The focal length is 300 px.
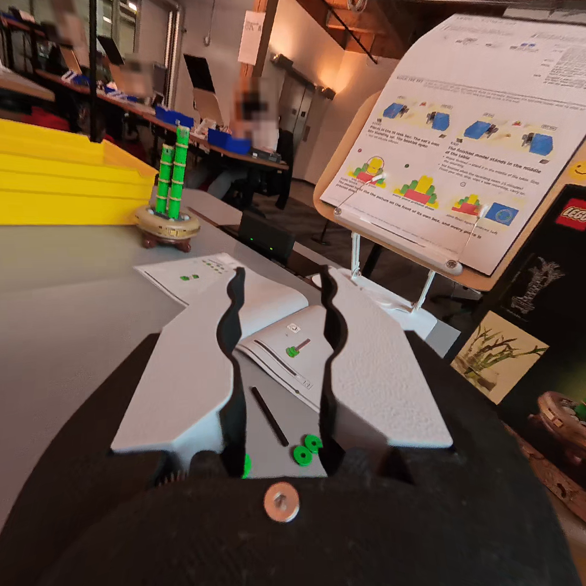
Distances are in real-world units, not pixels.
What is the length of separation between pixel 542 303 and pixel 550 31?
16.91 inches

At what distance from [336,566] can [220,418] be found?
3.6 cm

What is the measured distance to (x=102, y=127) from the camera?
11.295 ft

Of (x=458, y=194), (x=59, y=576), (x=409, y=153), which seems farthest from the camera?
(x=409, y=153)

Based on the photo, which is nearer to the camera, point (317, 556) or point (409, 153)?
point (317, 556)

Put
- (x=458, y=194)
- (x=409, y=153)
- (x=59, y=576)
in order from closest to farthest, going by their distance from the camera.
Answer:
(x=59, y=576) → (x=458, y=194) → (x=409, y=153)

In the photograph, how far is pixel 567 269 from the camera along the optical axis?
0.294 m

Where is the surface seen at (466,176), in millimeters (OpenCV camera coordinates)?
(243, -166, 429)

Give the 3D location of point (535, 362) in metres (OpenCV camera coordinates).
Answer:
(0.246, 0.071, 0.310)

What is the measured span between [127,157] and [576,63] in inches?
27.48

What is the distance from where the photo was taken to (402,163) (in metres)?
0.471

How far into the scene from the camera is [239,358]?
12.59 inches

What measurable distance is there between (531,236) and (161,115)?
10.391 feet

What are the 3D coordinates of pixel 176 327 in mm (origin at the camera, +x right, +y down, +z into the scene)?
(-38, 11, 95)

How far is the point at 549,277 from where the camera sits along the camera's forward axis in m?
0.304

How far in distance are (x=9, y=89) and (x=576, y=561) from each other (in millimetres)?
2000

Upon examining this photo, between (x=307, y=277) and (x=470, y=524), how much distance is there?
54.0 centimetres

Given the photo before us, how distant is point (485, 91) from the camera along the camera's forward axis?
430 millimetres

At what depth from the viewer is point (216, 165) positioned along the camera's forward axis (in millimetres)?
2842

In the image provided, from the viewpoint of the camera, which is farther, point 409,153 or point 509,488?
point 409,153

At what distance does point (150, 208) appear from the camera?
1.569 feet

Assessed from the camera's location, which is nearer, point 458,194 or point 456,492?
point 456,492

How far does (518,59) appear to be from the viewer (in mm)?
427
